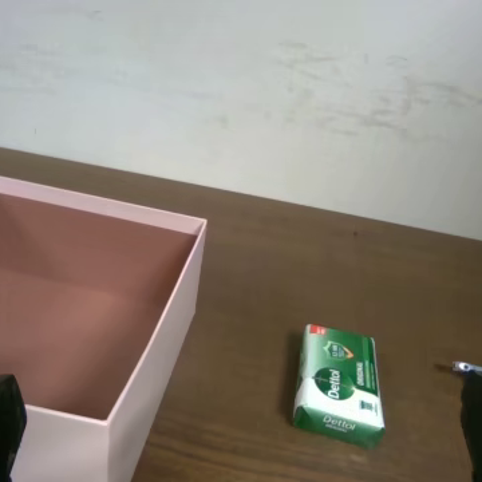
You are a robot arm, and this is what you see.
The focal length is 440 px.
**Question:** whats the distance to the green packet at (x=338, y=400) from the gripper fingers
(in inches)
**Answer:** My estimate: 8.5 in.

